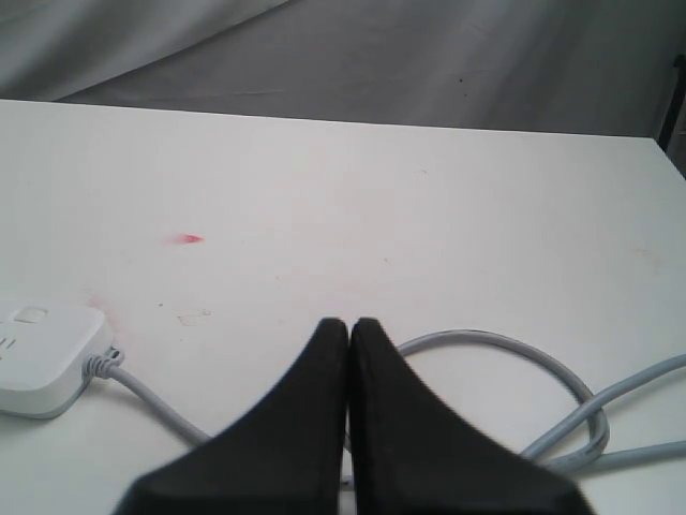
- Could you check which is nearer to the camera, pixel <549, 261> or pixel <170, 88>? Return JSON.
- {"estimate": "pixel <549, 261>"}
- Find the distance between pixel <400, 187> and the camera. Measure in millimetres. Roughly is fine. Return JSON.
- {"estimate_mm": 543}
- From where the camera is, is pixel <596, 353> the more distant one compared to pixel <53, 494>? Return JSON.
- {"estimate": true}
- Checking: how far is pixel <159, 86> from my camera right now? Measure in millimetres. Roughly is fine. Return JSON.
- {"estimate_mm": 1229}
